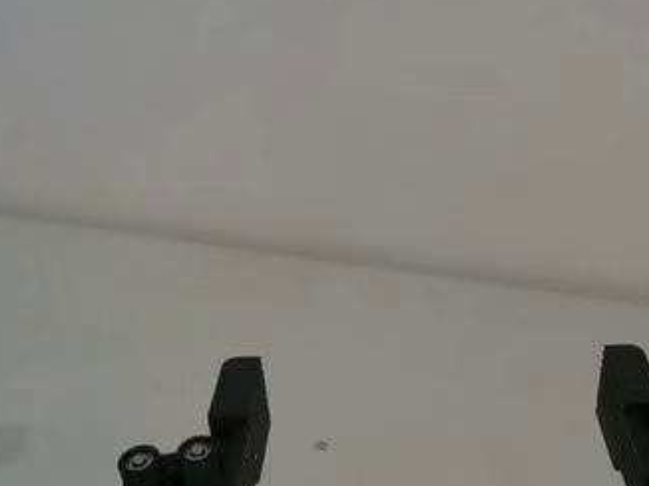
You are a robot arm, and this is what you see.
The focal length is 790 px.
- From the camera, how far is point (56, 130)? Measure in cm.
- 55.3 centimetres
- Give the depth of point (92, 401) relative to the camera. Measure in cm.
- 39.6 centimetres
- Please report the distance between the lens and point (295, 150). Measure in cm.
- 50.9 centimetres
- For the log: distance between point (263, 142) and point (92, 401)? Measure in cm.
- 20.0 centimetres
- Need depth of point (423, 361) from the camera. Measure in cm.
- 41.7 centimetres
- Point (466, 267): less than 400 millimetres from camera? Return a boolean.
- False
